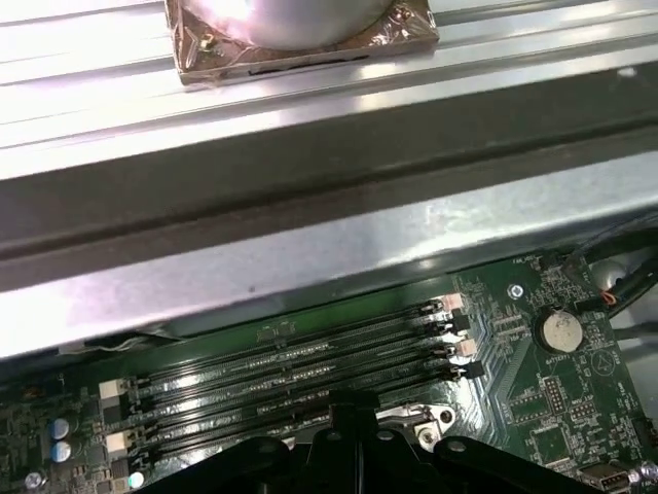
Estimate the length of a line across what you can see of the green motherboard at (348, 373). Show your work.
True span: about 27.7 cm
Edges: (43, 374), (627, 373)
Span in pixels = sqrt((627 - 43)^2 + (374 - 373)^2) = 584 px
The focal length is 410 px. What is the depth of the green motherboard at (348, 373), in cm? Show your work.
Depth = focal length * true span / span in pixels = 410 * 27.7 / 584 = 19.4 cm
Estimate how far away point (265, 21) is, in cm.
23.1
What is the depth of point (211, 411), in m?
0.181
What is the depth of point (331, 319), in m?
0.194
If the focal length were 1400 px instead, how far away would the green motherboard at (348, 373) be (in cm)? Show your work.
Depth = focal length * true span / span in pixels = 1400 * 27.7 / 584 = 66.4 cm
